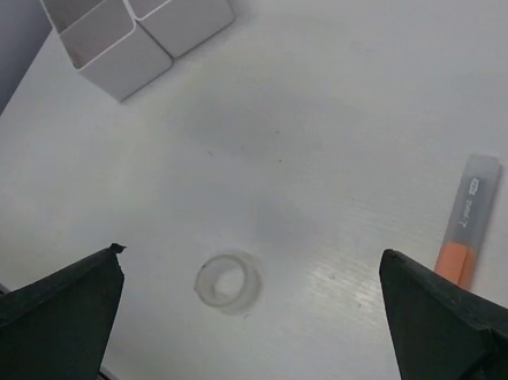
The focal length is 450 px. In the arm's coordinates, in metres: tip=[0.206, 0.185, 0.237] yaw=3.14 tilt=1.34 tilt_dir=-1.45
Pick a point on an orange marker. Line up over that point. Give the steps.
Orange marker: at (472, 203)
Spot straight below the gripper: (401, 344)
Gap right in the picture ≈ 0.065 m
Gap up in the picture ≈ 0.093 m
Picture right, in the arm's axes = (cos(yaw), sin(yaw)) = (cos(3.14), sin(3.14)) = (-1.000, 0.002)
Picture up, in the arm's axes = (-sin(yaw), cos(yaw)) = (-0.002, -1.000)
Move = gap right × picture right + gap up × picture up = 0.065 × (-1.000, 0.002) + 0.093 × (-0.002, -1.000) = (-0.065, -0.093) m
New position = tip + move = (0.206, 0.185) + (-0.065, -0.093) = (0.141, 0.092) m
Distance to move = √((-0.065)² + (-0.093)²) = 0.113 m
Lined up to begin with (within 0.02 m)? 0.113 ≥ 0.02, so no
